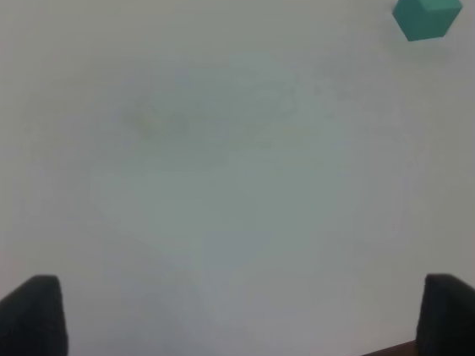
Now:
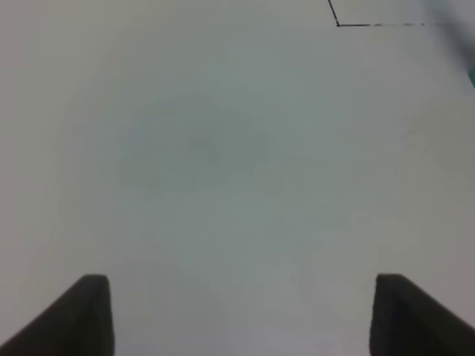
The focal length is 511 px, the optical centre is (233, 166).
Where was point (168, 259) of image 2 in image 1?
[110, 245]
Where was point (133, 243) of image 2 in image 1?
[71, 234]
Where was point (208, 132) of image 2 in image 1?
[136, 106]
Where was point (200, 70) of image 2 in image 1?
[119, 40]
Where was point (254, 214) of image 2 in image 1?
[195, 185]
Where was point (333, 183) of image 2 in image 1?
[271, 142]
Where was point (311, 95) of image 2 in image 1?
[239, 54]
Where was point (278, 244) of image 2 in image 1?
[223, 213]
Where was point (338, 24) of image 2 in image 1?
out of view
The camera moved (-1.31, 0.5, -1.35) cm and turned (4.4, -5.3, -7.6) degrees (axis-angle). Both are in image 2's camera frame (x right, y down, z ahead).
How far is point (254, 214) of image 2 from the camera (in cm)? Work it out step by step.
Match in image 1: (195, 185)
Lens distortion: small
Without the rotation = (195, 185) rotated by (-4.4, 5.3, 7.6) degrees = (237, 222)
Parallax in x = 237 - 254 = -17 px
Pixels from centre = 237 - 233 = 4 px
Depth = (focal length · move right - pixels from centre · move ahead) / parallax = (511 · (-1.31) - 4 · (-1.35)) / (-17) = (-669.41 - (-5.4)) / (-17) = -664.01 / (-17) = 39.1 cm
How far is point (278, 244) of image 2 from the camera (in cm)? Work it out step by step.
Match in image 1: (223, 213)
Lens distortion: small
Without the rotation = (223, 213) rotated by (-4.4, 5.3, 7.6) degrees = (262, 254)
Parallax in x = 262 - 278 = -16 px
Pixels from centre = 262 - 233 = 29 px
Depth = (focal length · move right - pixels from centre · move ahead) / parallax = (511 · (-1.31) - 29 · (-1.35)) / (-16) = (-669.41 - (-39.15)) / (-16) = -630.26 / (-16) = 39.4 cm
